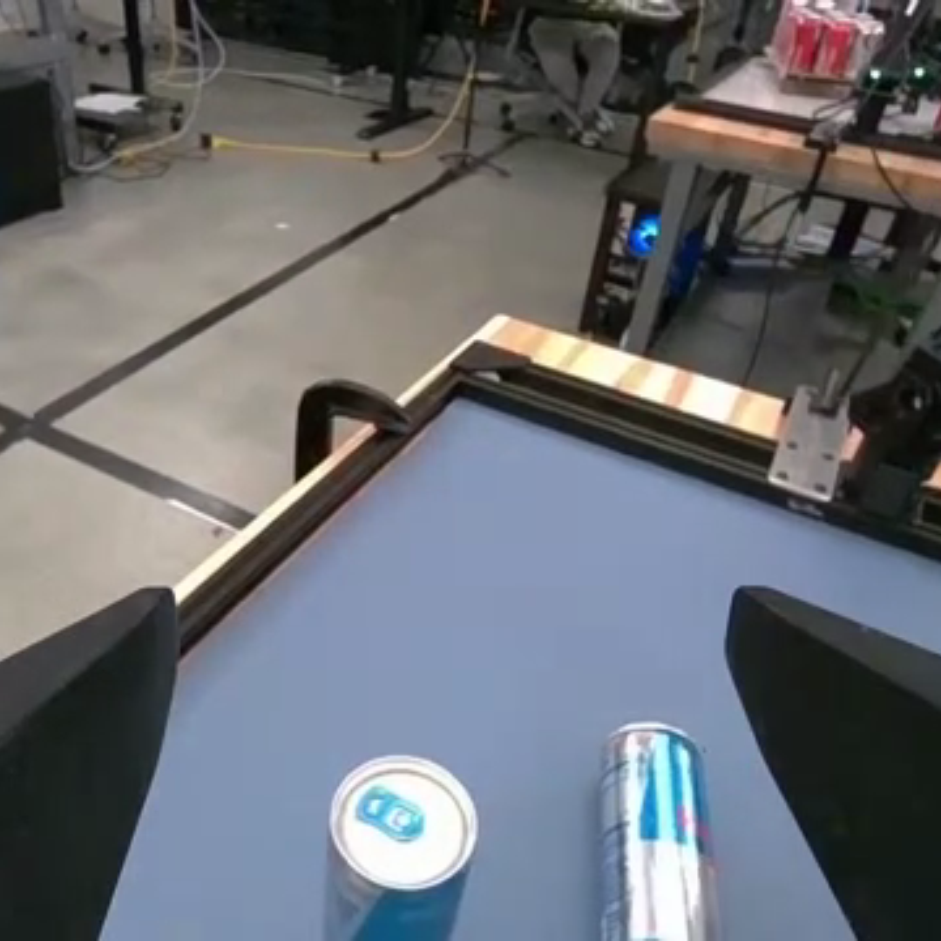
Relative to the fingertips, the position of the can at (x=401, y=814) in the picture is lower.
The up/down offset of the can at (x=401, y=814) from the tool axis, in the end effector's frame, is 15.7 cm down.
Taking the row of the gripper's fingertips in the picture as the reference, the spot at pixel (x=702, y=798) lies below it.
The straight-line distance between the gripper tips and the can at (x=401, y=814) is 21.2 cm.
